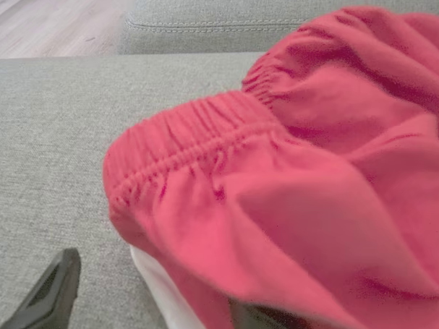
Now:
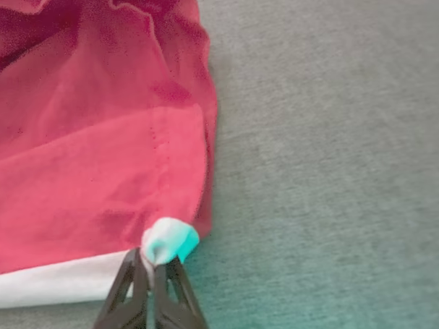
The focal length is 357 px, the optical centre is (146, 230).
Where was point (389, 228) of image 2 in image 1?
out of view
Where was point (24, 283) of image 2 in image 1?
out of view
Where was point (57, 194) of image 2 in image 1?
out of view
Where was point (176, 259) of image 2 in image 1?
out of view
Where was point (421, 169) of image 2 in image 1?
out of view
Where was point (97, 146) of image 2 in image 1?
out of view
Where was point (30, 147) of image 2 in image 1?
out of view
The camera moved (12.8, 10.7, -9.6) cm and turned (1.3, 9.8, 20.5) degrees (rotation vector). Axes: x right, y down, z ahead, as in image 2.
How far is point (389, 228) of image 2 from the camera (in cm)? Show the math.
Match in image 1: out of view, so can't triangulate
Estimated depth ≈ 10.5 cm
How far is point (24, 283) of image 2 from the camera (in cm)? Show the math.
Match in image 1: out of view, so can't triangulate
Estimated depth ≈ 11.8 cm
